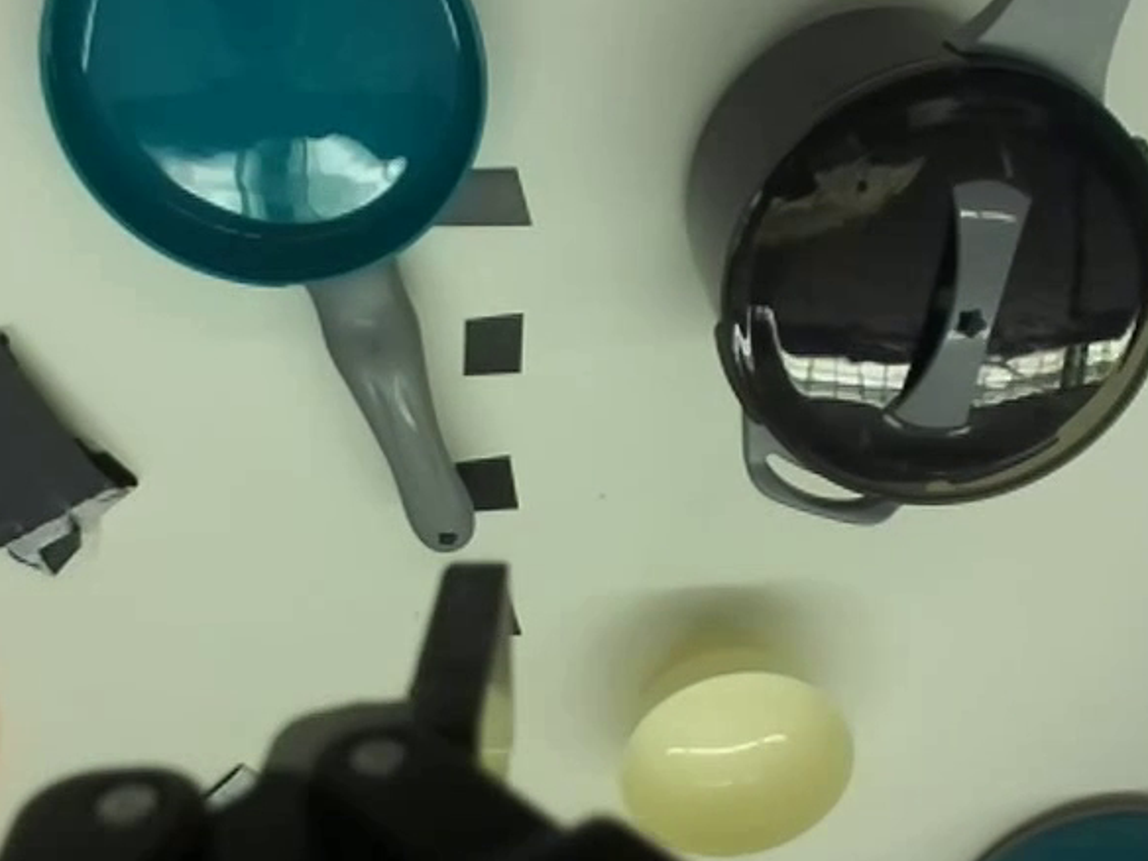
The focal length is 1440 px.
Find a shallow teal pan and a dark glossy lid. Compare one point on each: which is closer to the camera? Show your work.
Shallow teal pan: at (262, 52), depth ≈ 39.4 cm
Dark glossy lid: at (952, 258), depth ≈ 34.5 cm
Depths: 34.5 < 39.4
Answer: dark glossy lid
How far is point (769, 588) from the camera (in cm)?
50.2
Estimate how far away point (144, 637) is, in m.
0.48
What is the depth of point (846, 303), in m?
0.35
